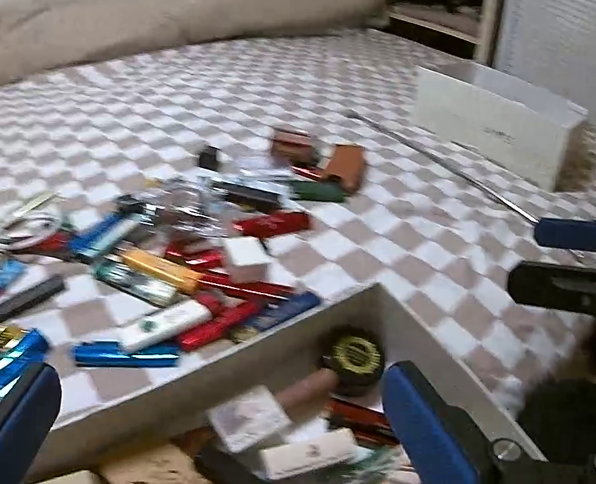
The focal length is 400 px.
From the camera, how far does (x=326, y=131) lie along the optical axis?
2.126ft

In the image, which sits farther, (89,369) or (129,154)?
(129,154)

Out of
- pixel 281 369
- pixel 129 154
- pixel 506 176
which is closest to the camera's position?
pixel 281 369

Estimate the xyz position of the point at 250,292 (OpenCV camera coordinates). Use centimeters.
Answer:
(-4.0, 4.2, 33.6)

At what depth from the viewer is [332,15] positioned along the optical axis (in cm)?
126.3

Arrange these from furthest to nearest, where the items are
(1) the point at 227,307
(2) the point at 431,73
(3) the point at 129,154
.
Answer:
(2) the point at 431,73 → (3) the point at 129,154 → (1) the point at 227,307

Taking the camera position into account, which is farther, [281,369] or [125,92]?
[125,92]

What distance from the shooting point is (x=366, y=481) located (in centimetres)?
20.3

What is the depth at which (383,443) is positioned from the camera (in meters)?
0.233

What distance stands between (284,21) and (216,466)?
1287mm

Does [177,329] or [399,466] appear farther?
[177,329]

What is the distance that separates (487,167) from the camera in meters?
0.618

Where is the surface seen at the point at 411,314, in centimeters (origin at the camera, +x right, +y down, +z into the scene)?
(7.9, 4.9, 26.8)

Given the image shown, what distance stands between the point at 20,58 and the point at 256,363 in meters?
1.007

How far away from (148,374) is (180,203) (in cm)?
17.7

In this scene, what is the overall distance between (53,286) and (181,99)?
50.8 centimetres

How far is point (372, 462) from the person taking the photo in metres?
0.217

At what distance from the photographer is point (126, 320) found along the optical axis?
0.983 feet

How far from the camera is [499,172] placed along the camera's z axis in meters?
0.609

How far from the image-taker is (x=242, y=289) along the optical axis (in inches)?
13.24

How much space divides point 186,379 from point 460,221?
384 mm

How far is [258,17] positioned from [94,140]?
2.657 feet

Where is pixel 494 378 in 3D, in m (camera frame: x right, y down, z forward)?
(0.166, 0.107, 0.289)
